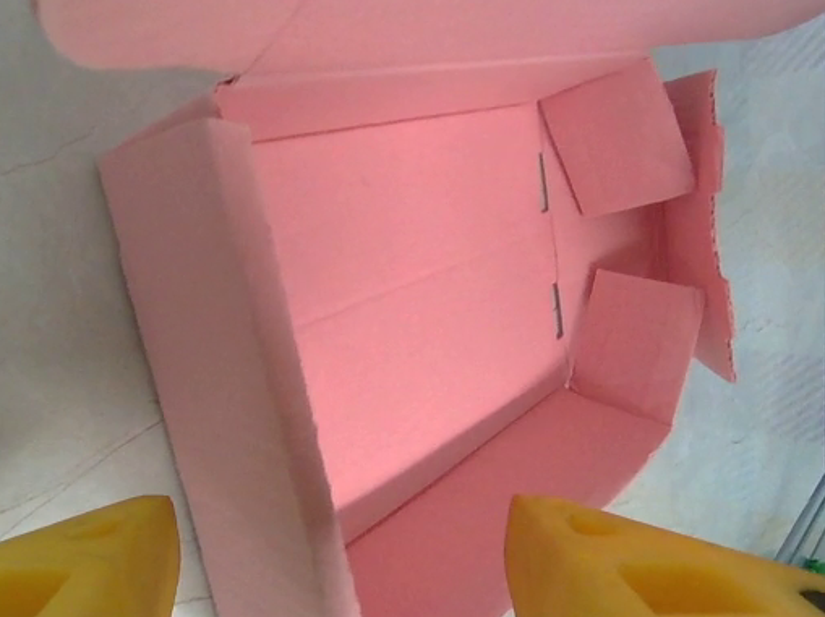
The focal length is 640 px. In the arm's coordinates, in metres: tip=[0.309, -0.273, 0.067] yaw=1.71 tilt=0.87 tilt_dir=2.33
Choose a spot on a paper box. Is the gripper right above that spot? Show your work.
Paper box: pixel (430, 289)
Spot straight below the gripper: (322, 523)
Gap right in the image ≈ 0.076 m
Gap up in the image ≈ 0.036 m
Image right, in the arm's axes = (cos(yaw), sin(yaw)) = (cos(1.71), sin(1.71)) = (-0.139, 0.990)
Image up, in the arm's axes = (-sin(yaw), cos(yaw)) = (-0.990, -0.139)
Move = gap right · image right + gap up · image up = 0.076 · (-0.139, 0.990) + 0.036 · (-0.990, -0.139) = (-0.046, 0.070) m
Target = tip + move = (0.309, -0.273) + (-0.046, 0.070) = (0.263, -0.203) m
Distance to move = √((-0.046)² + 0.070²) = 0.084 m
Lined up (within 0.02 m)? 0.084 ≥ 0.02, so no
